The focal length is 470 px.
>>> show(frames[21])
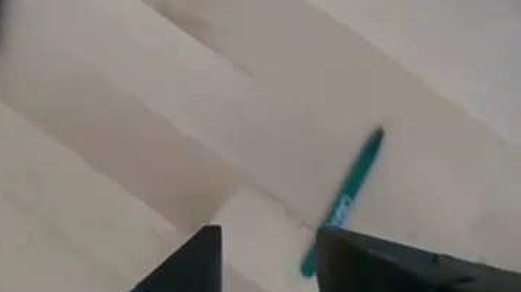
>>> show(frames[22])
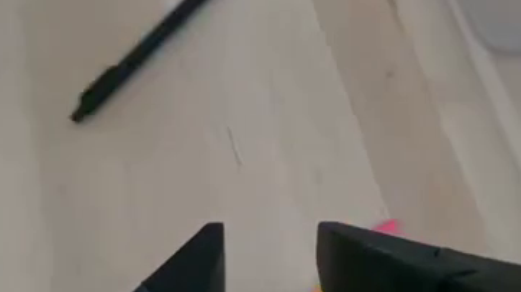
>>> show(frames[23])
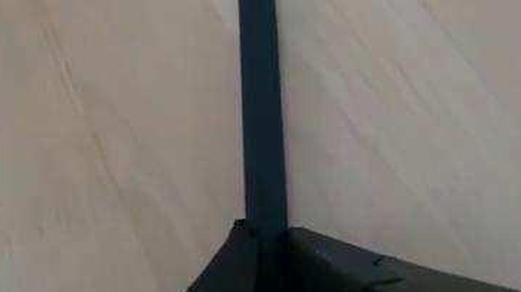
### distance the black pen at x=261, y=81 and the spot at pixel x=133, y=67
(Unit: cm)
4

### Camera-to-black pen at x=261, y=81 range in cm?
12

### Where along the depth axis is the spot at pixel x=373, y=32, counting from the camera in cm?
12

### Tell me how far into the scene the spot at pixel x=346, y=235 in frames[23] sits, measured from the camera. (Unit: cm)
10

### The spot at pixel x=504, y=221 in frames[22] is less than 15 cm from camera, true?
No

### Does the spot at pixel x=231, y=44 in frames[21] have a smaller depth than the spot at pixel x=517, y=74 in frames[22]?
Yes

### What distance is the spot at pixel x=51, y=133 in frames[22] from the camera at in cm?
28

